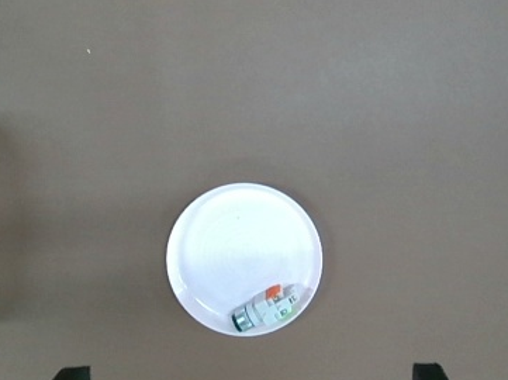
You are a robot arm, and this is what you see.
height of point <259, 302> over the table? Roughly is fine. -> It's 2 cm up.
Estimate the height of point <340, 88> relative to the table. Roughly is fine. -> It's 0 cm up.
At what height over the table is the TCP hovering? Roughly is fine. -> The tips are 49 cm up.
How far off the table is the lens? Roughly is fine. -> The camera is at 65 cm.
